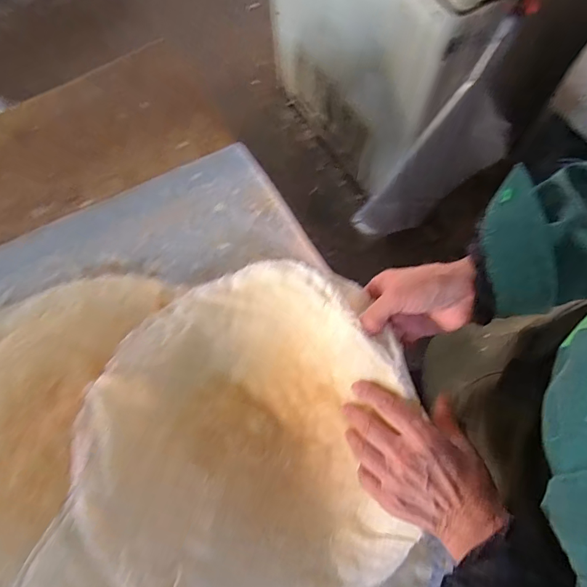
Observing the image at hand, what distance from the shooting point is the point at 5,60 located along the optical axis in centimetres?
195.4

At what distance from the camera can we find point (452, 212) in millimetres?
1446

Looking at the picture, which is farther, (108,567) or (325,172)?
(325,172)

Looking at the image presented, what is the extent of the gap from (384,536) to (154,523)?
0.23 m

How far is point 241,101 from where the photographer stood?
6.365 ft

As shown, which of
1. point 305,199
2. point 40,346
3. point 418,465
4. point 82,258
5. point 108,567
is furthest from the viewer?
point 305,199

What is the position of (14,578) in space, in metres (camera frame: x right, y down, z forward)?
(-0.261, 0.271, 0.410)

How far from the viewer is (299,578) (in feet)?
1.34

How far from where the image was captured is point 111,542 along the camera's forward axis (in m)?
0.41

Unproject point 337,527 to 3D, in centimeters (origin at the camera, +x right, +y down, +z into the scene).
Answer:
(4.8, 24.5, 42.1)

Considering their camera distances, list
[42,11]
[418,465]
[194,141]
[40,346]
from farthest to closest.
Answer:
1. [42,11]
2. [194,141]
3. [40,346]
4. [418,465]

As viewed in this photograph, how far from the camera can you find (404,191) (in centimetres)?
128.6

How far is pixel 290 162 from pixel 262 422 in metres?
1.38

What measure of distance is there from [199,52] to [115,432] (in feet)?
6.46

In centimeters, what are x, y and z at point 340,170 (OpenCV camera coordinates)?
(19.4, -47.6, 162.2)

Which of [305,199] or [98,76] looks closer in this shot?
[98,76]

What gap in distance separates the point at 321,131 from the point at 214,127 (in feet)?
2.05

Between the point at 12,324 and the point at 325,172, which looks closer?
the point at 12,324

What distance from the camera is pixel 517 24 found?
814mm

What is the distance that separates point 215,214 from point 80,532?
0.39m

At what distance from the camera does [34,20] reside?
6.321ft

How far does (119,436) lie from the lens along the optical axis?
436mm

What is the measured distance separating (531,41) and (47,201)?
0.97 m
